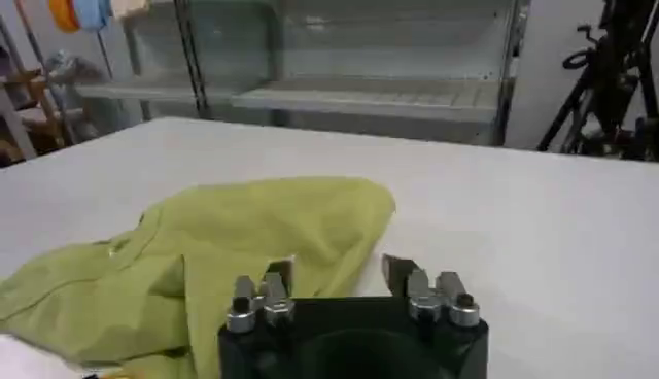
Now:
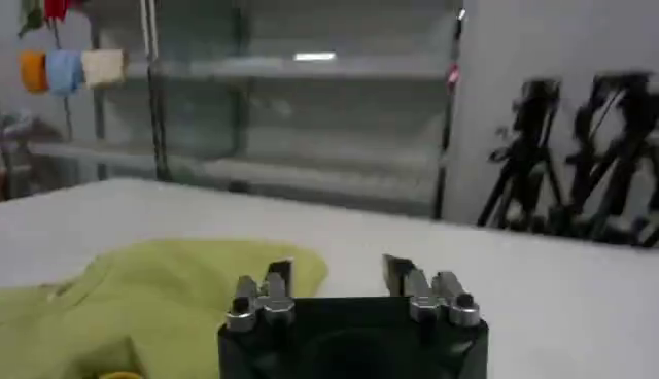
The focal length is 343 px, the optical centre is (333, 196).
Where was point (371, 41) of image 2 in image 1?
out of view
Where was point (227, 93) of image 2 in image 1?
[258, 15]
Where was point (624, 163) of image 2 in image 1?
out of view
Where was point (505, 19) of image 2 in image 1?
out of view
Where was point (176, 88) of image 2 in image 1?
[204, 10]
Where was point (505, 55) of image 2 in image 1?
out of view
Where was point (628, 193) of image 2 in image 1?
out of view
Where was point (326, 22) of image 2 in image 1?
out of view
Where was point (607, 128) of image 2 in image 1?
out of view
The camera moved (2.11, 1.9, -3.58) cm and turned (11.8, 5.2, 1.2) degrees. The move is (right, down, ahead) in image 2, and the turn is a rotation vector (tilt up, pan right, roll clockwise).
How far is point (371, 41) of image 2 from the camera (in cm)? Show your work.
In image 1: out of view, so can't triangulate
Estimated depth: about 124.9 cm
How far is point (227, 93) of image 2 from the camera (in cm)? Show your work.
In image 1: (258, 15)
Lens distortion: small
With the camera's turn undone = (258, 15) rotated by (-11.8, -5.2, -1.2) degrees = (229, 96)
Shift in y = 96 - 93 = 3 px, too small to triangulate
Estimated depth: about 138.2 cm
